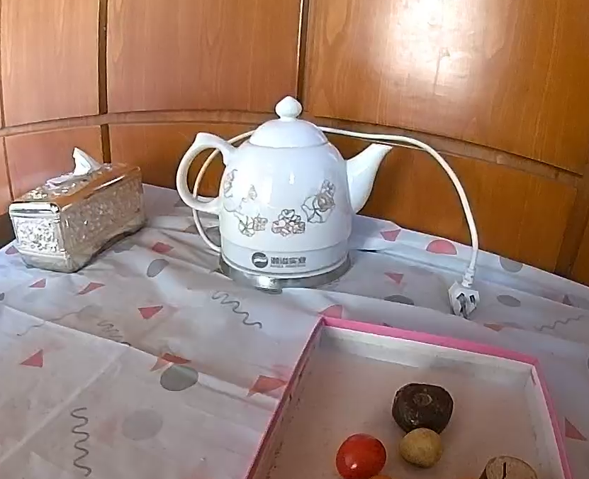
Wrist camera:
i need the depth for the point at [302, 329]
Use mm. 375 mm.
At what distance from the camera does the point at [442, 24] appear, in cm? 47.0 cm.
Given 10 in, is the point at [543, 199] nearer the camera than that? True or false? False.
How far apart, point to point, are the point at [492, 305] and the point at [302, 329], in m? 0.227 m.
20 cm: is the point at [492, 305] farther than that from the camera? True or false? True.
